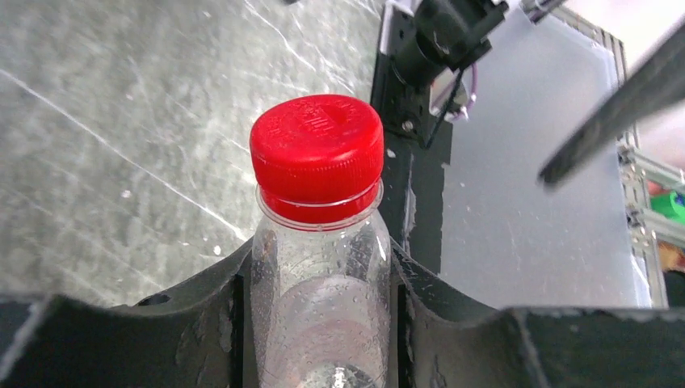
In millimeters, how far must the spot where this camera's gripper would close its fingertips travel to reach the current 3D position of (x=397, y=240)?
268

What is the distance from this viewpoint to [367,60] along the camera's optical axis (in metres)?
0.466

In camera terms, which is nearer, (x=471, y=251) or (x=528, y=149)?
(x=471, y=251)

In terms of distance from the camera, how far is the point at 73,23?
33.4cm

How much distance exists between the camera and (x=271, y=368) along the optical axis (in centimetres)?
10.6

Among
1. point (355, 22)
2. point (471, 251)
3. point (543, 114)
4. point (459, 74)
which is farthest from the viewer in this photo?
point (543, 114)

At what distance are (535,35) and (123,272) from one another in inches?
29.34

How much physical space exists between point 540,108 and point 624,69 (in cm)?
33.7

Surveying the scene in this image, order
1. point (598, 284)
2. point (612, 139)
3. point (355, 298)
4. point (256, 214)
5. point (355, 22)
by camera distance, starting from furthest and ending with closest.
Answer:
point (598, 284) → point (355, 22) → point (256, 214) → point (355, 298) → point (612, 139)

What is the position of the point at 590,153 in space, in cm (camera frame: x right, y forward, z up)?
(5.1, 7.1, 0.9)

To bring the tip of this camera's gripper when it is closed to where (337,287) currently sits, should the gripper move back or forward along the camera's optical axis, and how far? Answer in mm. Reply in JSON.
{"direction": "back", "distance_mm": 55}

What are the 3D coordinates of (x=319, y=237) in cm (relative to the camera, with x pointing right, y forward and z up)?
(-0.6, 8.8, -1.0)

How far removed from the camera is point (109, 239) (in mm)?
299

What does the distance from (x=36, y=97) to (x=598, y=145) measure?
16.04 inches

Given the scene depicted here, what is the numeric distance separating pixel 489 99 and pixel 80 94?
0.522 meters

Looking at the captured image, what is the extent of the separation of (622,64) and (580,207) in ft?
1.382

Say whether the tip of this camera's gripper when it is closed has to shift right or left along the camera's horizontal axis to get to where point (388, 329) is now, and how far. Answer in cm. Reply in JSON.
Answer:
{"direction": "right", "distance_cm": 2.0}

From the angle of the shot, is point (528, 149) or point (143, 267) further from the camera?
point (528, 149)

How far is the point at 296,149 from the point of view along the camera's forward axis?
7.4 cm

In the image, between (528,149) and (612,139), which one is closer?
(612,139)

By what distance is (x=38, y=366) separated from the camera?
1.41 inches

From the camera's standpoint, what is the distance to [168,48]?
0.364m

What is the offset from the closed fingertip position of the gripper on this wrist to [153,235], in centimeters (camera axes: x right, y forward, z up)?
(-16.4, 16.4, -1.8)

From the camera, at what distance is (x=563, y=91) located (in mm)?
626

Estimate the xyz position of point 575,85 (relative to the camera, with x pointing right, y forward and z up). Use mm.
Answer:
(439, 648, 208)

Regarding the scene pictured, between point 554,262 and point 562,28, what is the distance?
19.14 inches

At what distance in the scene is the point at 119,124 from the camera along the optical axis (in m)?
0.326
